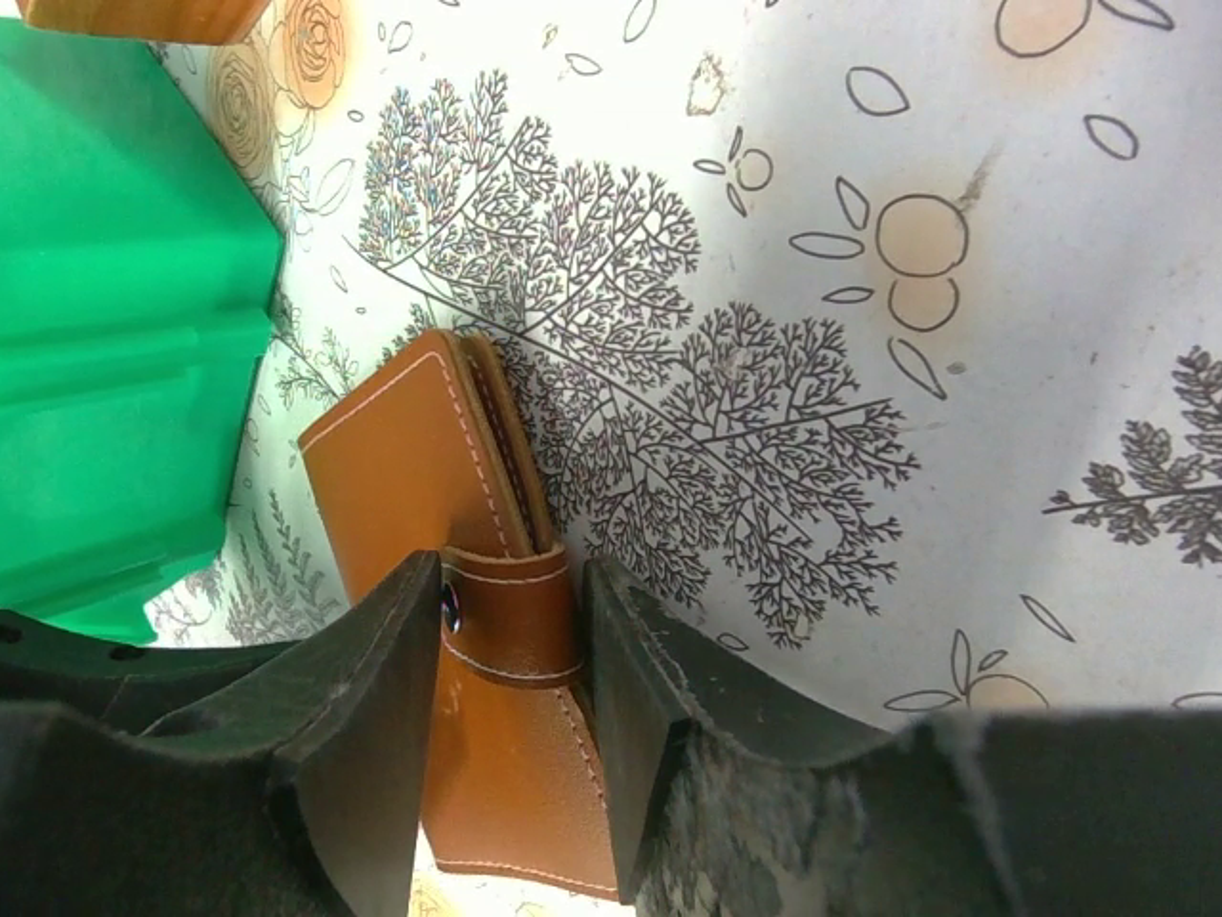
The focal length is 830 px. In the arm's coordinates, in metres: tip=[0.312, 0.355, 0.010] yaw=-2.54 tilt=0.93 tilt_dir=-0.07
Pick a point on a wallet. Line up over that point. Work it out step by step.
Wallet: pixel (419, 463)
Spot straight below the gripper: (515, 569)
Error right in the picture ≈ -0.022 m
Error up in the picture ≈ 0.015 m
Picture right, in the arm's axes = (cos(yaw), sin(yaw)) = (cos(-2.54), sin(-2.54)) = (-0.824, -0.566)
Picture up, in the arm's axes = (-sin(yaw), cos(yaw)) = (0.566, -0.824)
Move = error right × picture right + error up × picture up = -0.022 × (-0.824, -0.566) + 0.015 × (0.566, -0.824) = (0.027, 0.000) m
Goal = tip + move = (0.312, 0.355) + (0.027, 0.000) = (0.339, 0.355) m
Distance to move = √(0.027² + 0.000²) = 0.027 m
Already lined up (within 0.02 m)? 0.027 ≥ 0.02, so no
